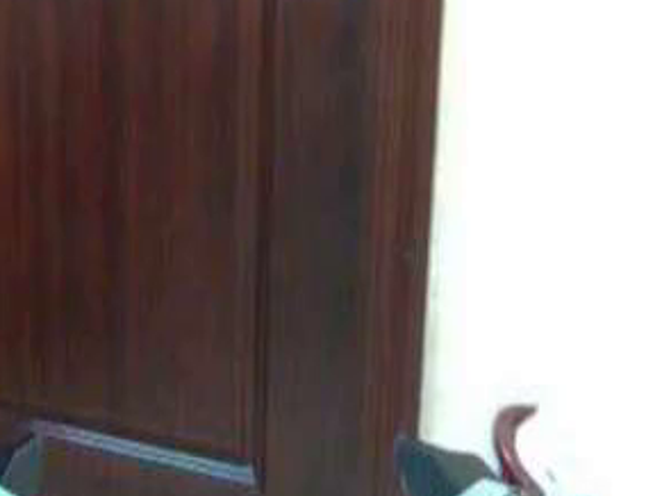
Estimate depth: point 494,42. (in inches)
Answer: The camera sees point 494,42 at a depth of 28.3 inches.
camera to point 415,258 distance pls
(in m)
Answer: The estimated depth of point 415,258 from the camera is 0.749 meters.
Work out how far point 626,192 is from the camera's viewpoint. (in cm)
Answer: Point 626,192 is at a depth of 72.1 centimeters.
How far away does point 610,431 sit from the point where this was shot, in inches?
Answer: Measured from the camera, point 610,431 is 29.8 inches away.
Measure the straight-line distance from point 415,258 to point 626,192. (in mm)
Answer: Straight-line distance, point 415,258 to point 626,192: 186 millimeters.
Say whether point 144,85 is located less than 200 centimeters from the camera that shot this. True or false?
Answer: true
